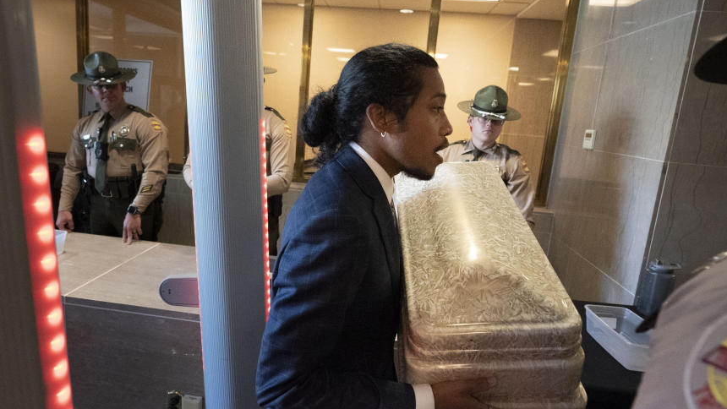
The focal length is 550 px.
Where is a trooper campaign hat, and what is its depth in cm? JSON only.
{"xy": [102, 70], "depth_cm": 288.8}
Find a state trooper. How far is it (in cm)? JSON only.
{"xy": [115, 158], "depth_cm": 291.5}
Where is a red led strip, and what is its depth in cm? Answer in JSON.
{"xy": [265, 222], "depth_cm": 146.7}
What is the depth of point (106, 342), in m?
1.803
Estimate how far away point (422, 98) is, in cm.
126.7
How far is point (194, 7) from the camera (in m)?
1.272
